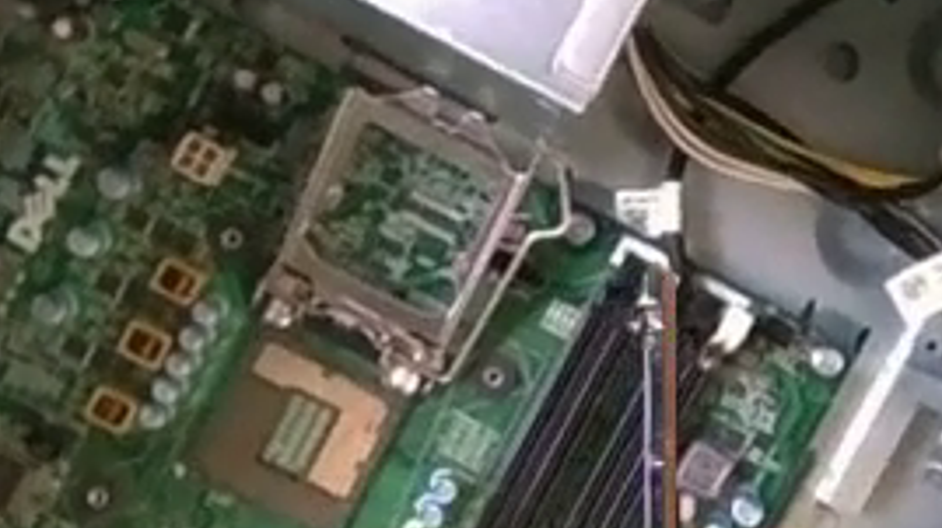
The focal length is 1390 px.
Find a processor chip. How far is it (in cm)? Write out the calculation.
Location: (295, 435)
Endpoints: (223, 399), (370, 472)
Span in pixels = √((370 − 223)² + (472 − 399)²) = 164 px
Real span ≈ 4.2 cm
Depth = focal length × real span / span in pixels = 1390 × 4.2 / 164 = 35.6 cm
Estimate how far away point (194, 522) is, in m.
0.356
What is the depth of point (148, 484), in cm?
35.5
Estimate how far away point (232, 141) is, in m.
0.347
